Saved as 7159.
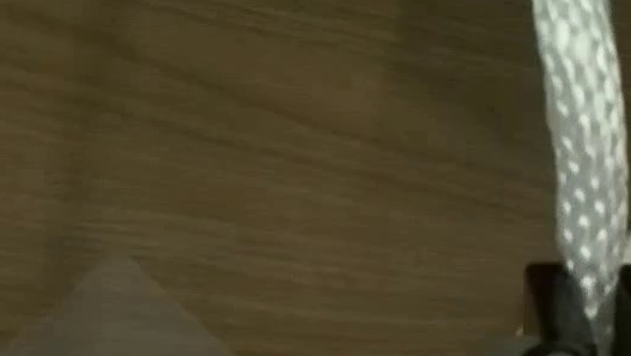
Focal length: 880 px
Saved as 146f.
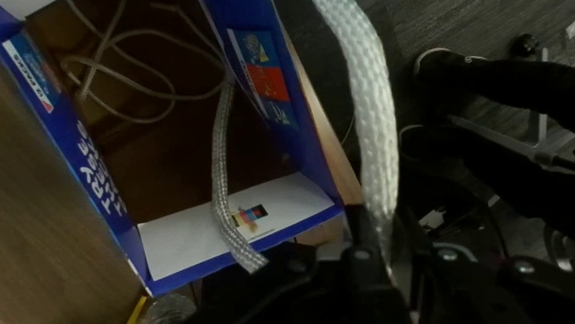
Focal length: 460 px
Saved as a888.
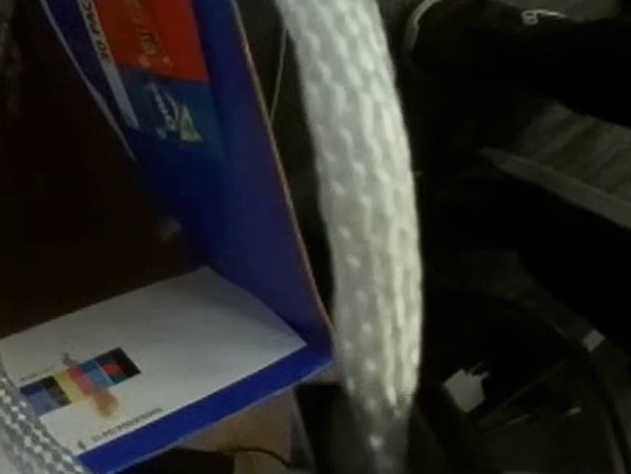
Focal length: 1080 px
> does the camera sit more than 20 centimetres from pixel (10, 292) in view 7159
yes
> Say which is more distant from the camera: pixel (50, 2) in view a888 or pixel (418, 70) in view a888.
pixel (418, 70) in view a888
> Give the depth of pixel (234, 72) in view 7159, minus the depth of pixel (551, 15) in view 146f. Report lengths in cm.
-116.7 centimetres
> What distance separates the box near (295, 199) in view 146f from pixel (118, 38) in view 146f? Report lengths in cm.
24.6 centimetres
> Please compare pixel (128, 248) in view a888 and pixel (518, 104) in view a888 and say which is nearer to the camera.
pixel (128, 248) in view a888
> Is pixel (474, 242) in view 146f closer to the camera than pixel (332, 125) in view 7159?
no
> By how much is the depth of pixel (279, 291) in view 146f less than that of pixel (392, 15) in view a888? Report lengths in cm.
134.2 centimetres
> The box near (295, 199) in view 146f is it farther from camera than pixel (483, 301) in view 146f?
yes
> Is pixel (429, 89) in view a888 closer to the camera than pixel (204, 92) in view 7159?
no
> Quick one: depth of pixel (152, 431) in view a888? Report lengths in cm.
32.8 centimetres
